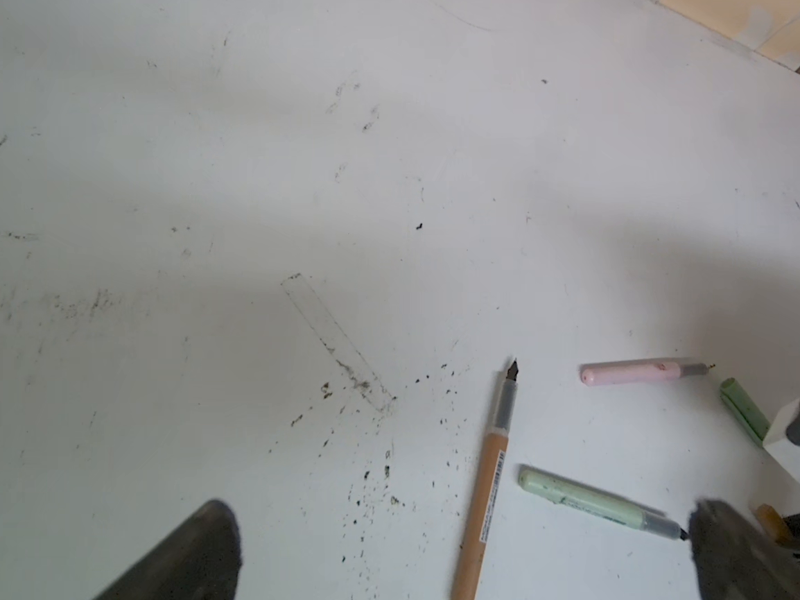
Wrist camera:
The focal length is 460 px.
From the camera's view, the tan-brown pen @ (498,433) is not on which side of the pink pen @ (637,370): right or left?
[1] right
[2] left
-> [1] right
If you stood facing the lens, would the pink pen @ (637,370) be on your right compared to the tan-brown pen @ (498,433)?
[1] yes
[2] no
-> [2] no
